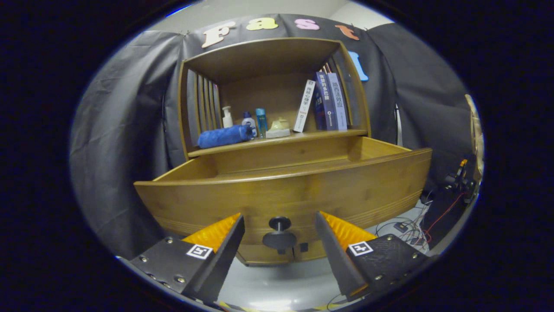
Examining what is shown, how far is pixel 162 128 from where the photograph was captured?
60.3cm

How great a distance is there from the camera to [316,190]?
14.1 centimetres

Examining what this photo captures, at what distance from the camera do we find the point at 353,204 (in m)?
0.15

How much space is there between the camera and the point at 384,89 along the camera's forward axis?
0.65 metres

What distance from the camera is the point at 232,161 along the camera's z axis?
1.566 feet

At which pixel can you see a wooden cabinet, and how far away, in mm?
[277,56], 412 mm

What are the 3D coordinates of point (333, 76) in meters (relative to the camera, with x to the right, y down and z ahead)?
(0.195, -0.354, 0.397)

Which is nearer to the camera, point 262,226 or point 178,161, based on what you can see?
point 262,226

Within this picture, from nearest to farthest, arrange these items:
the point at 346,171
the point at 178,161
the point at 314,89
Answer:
the point at 346,171
the point at 314,89
the point at 178,161

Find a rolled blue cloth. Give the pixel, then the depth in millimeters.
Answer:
(224, 136), 400 millimeters

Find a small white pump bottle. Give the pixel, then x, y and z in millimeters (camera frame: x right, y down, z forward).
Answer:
(227, 118), at (-239, -229, 590)

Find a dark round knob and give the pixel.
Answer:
[279,235]

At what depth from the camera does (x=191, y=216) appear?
153 millimetres

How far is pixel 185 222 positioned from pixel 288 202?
16.1cm

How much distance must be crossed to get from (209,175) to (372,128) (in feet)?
3.05

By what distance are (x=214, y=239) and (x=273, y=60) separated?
2.161 feet

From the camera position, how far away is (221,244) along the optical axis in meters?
0.08

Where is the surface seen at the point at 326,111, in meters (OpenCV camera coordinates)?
(0.170, -0.209, 0.460)

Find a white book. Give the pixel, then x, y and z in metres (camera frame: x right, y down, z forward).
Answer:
[304, 106], at (0.095, -0.244, 0.500)

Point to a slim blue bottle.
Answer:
(261,121)

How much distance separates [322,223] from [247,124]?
58.5 centimetres

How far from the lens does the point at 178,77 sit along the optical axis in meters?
0.56

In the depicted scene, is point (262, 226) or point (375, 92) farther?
point (375, 92)
